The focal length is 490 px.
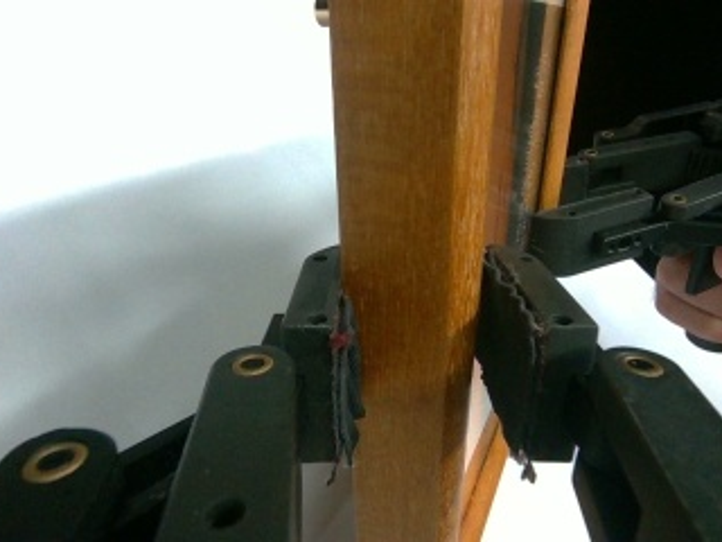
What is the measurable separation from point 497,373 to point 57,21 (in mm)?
274

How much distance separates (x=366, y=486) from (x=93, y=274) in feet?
0.432

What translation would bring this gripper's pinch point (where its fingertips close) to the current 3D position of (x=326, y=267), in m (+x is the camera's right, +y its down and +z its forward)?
(-0.019, -0.003, -0.015)

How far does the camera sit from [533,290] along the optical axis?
0.279 feet

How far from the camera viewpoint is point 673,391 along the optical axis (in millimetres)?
65

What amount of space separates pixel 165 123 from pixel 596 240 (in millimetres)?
201

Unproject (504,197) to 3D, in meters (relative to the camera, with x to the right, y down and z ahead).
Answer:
(0.038, -0.020, 0.130)

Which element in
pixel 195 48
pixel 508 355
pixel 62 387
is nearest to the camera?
pixel 508 355

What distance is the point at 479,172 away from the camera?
8.0 cm

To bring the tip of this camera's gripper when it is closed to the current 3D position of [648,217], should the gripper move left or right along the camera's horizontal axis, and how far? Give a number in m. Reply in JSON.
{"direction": "right", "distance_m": 0.085}

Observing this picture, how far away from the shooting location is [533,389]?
7.6 cm

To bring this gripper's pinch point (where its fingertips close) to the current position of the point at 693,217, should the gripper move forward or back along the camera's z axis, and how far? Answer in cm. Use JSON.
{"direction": "forward", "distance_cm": 4.9}

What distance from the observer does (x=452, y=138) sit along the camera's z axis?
7.1 cm

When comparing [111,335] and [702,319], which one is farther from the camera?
[702,319]

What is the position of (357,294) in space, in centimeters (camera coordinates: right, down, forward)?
(-0.1, 0.4, 8.6)

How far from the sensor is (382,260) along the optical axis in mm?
82

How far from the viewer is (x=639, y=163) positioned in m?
0.199

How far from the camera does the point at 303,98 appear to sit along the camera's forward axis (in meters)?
0.318

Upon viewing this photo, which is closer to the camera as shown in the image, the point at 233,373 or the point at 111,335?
the point at 233,373

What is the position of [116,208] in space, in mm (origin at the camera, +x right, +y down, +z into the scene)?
(-98, -25, 198)

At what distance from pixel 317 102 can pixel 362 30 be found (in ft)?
0.871

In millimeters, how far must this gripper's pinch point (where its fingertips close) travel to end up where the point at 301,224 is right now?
145

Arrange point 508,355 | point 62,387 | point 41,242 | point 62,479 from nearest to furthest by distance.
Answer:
point 62,479
point 508,355
point 62,387
point 41,242

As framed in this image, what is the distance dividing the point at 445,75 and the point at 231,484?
0.059m

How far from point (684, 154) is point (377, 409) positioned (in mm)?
184

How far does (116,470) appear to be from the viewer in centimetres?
5.9

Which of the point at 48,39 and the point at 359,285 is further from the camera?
the point at 48,39
